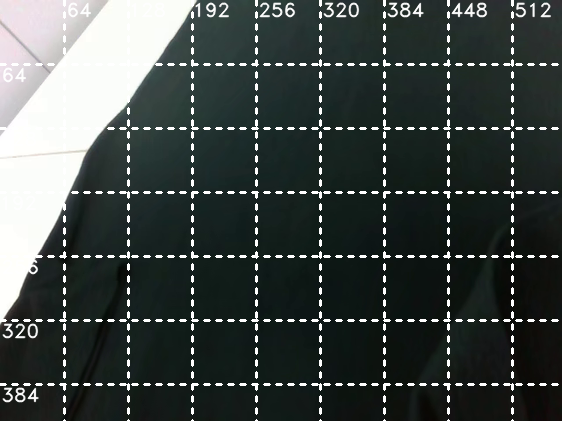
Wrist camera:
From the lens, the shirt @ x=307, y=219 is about 0.352 m away.
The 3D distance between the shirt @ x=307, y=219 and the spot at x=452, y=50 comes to 0.165 m.
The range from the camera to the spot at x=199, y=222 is 0.403 m.
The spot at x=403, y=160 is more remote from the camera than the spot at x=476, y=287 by 0.074 m.
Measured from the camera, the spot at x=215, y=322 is 0.334 m away.
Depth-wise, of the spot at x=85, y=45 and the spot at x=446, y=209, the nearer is the spot at x=446, y=209.
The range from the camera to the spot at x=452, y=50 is 0.387 m.
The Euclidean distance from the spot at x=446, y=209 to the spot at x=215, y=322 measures 0.156 m.
